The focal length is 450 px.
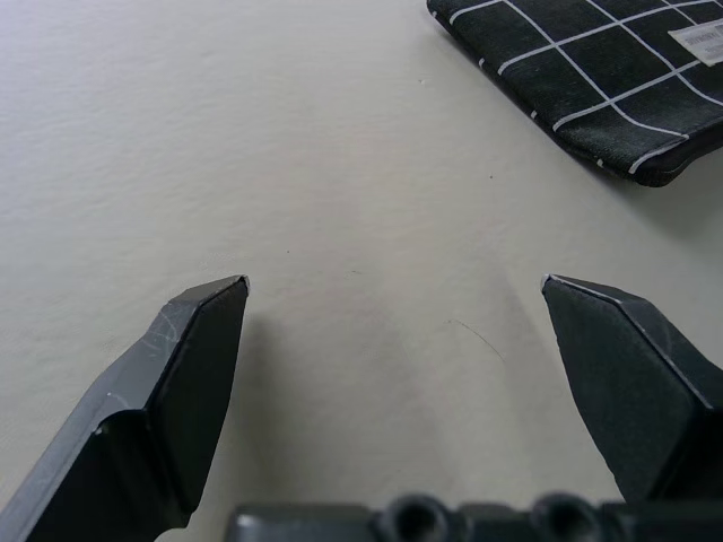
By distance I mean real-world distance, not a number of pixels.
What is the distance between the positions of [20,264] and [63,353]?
2.7cm

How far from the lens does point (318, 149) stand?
0.144 metres

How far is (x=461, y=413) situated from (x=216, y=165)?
0.322ft

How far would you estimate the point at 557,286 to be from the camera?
0.097 meters

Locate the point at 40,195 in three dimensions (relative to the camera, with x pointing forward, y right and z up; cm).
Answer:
(11.9, -8.7, 2.0)

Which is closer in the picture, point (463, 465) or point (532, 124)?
point (463, 465)

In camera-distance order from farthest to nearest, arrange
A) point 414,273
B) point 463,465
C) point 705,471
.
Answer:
point 414,273
point 463,465
point 705,471

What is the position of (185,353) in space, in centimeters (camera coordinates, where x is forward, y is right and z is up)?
(6.7, -2.6, -1.2)

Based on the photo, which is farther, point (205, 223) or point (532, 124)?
point (532, 124)

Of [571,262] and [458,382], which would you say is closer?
[458,382]

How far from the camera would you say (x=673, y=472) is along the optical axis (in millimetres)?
62

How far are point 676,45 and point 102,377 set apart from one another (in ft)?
0.808

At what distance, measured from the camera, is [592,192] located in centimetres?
15.9

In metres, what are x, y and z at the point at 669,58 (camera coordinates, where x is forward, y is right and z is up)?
(0.188, 0.131, 0.091)

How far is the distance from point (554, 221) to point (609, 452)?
0.088 m

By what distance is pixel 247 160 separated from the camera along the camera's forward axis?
5.37 inches

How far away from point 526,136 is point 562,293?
0.095 m

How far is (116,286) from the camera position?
11.0cm

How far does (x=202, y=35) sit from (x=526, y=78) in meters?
0.123

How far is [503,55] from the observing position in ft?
0.584

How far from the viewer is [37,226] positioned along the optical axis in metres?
0.115

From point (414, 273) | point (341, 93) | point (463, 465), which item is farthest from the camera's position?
point (341, 93)

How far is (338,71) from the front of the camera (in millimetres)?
165
